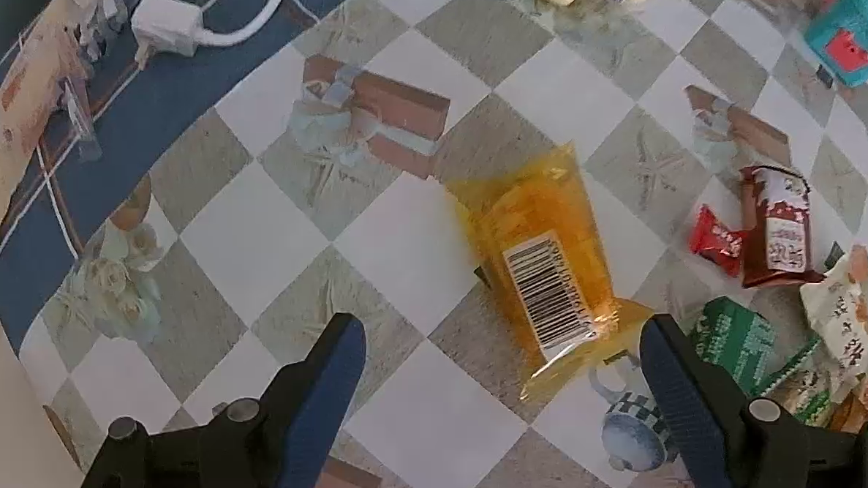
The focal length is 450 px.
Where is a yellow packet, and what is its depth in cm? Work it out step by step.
Location: (528, 223)
Edge pixels: (512, 173), (581, 366)
Size in pixels = sqrt((581 - 512)**2 + (366 - 173)**2) = 205 px
True size ~ 9.0 cm
Depth = focal length * true size / size in pixels = 450 * 9.0 / 205 = 19.8 cm
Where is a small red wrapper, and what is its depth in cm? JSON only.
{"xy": [711, 240], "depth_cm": 22.8}
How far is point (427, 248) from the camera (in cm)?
22.0
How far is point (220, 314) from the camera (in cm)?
19.1
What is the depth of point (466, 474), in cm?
18.7
